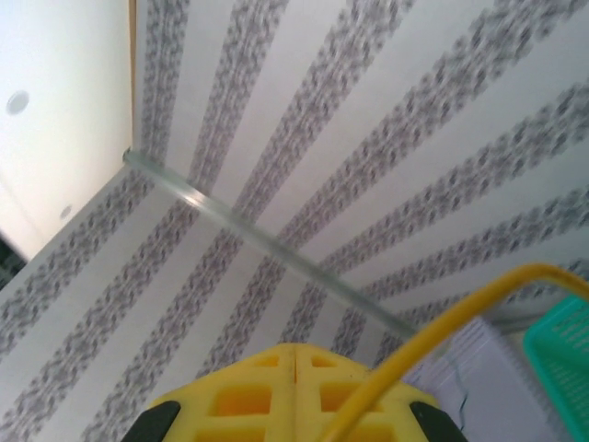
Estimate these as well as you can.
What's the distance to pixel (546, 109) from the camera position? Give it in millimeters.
436
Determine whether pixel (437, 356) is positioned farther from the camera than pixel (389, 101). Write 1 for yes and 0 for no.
1
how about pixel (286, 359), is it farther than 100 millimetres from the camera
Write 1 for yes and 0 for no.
0
